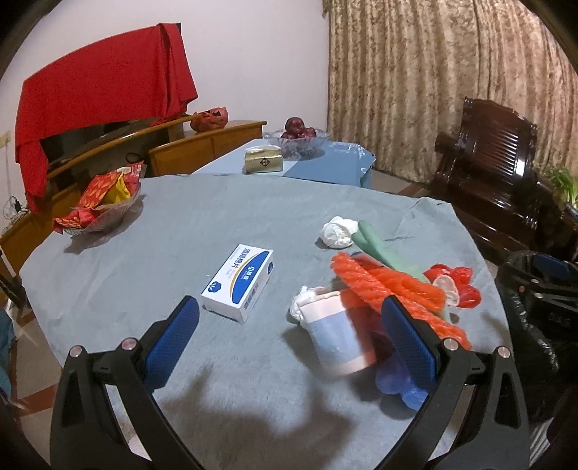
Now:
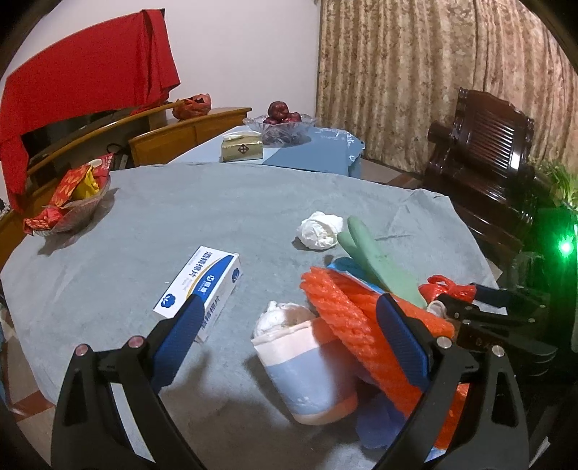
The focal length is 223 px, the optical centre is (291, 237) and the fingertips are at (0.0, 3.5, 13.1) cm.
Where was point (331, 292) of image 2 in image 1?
[355, 267]
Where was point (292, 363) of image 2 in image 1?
[327, 320]
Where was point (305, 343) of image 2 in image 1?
[336, 306]
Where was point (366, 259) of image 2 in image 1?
[376, 250]
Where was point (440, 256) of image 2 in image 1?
[440, 253]
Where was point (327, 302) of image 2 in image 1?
[351, 273]
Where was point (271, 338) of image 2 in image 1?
[312, 300]
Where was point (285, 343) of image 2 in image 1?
[322, 305]
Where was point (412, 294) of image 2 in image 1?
[418, 275]
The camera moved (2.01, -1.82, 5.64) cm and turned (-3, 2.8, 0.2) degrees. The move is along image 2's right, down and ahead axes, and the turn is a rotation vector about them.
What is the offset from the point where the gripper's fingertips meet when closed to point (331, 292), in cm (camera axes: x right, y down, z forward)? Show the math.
Match in image 1: (355, 267)
Lens distortion: small
Corrected for the turn = (355, 267) rotated by (3, -2.8, -0.2) degrees = (343, 255)
Shift in y = 255 - 292 = -37 px
Pixels from centre = 255 - 237 = 18 px
Depth = (focal length * move down - pixels from centre * move ahead) / shift = (223 * (-1.82) - 18 * 5.64) / (-37) = (-405.86 - 101.52) / (-37) = -507.38 / (-37) = 13.7 cm
Right of the camera: about 2.6 cm
Down from the camera: about 3.5 cm
Offset = (right, down, depth) - fingertips = (2.6, 3.5, 13.7) - (0.0, 3.5, 13.1) = (2.6, 0.0, 0.6) cm
Between the fingers? maybe
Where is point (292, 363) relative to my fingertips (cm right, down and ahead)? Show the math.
Match in image 1: (327, 320)
Lens distortion: too large to triangulate
Depth by eye: about 12.0 cm
Right of the camera: about 0.1 cm
Down from the camera: about 7.7 cm
Offset = (right, down, depth) - fingertips = (0.1, 7.7, 12.0) - (0.0, 3.5, 13.1) = (0.1, 4.2, -1.1) cm
Between the fingers? no
